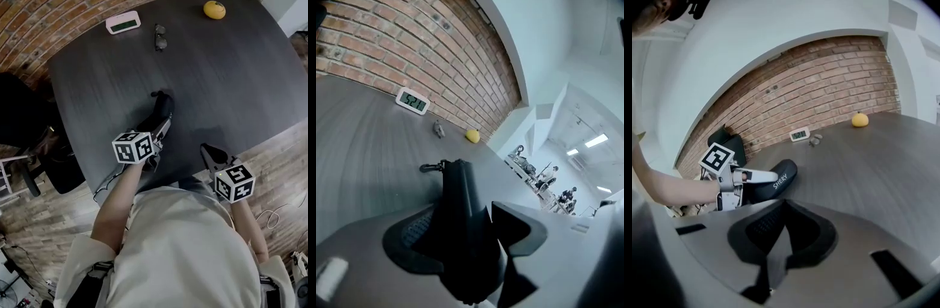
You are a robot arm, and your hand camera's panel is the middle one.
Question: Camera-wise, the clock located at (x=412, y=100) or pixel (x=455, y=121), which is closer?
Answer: clock located at (x=412, y=100)

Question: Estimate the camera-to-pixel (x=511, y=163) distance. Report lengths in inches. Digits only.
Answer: 61.8

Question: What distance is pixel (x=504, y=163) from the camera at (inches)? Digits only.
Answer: 31.1

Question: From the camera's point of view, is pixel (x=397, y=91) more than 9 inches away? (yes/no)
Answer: Yes

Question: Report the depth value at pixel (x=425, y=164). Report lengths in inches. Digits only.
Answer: 7.2

